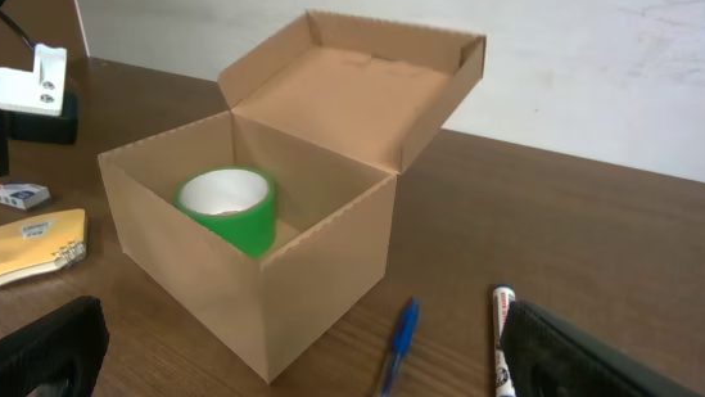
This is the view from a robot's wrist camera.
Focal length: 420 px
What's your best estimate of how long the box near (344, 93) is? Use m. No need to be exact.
roughly 0.32 meters
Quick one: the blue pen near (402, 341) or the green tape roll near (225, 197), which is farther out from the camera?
the green tape roll
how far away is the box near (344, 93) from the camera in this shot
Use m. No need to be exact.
roughly 0.41 meters
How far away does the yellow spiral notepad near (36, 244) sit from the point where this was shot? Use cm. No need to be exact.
roughly 36 centimeters
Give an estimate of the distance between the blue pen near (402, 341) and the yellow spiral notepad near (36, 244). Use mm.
roughly 317 millimeters
